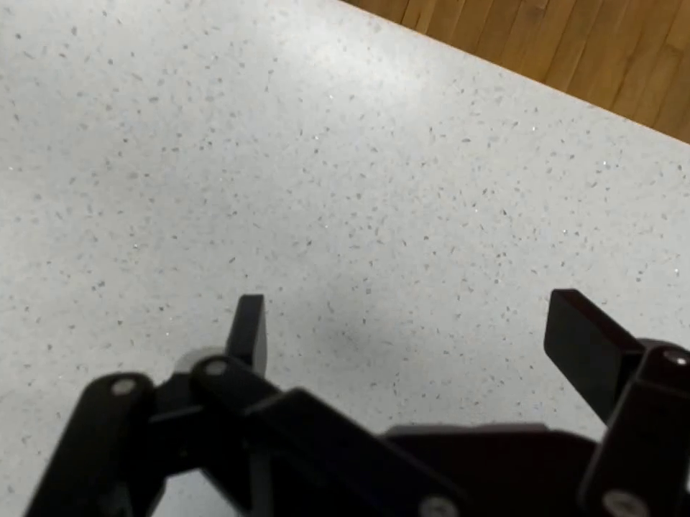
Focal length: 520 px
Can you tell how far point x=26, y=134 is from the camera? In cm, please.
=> approx. 23.1 centimeters
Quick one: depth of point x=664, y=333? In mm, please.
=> approx. 324 millimeters
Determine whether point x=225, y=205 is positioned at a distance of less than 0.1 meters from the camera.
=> no
